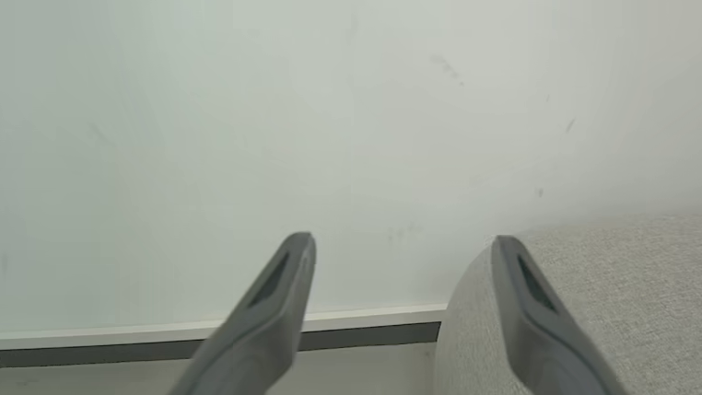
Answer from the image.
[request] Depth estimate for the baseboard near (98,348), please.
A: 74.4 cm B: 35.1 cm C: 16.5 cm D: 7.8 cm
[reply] A
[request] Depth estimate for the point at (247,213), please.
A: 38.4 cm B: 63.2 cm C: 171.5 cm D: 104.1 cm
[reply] B
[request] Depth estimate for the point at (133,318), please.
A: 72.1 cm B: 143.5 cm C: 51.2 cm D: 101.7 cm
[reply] A
